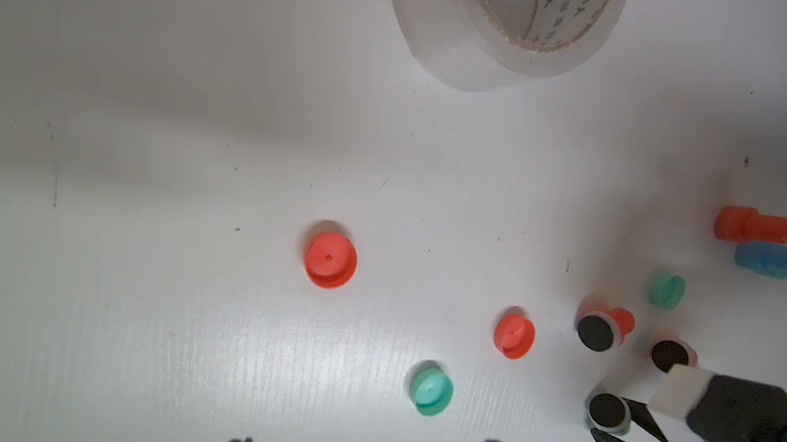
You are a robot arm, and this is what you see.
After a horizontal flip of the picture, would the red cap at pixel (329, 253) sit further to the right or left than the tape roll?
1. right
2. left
1. right
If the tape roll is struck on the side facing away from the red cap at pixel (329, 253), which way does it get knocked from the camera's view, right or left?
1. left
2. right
1. left
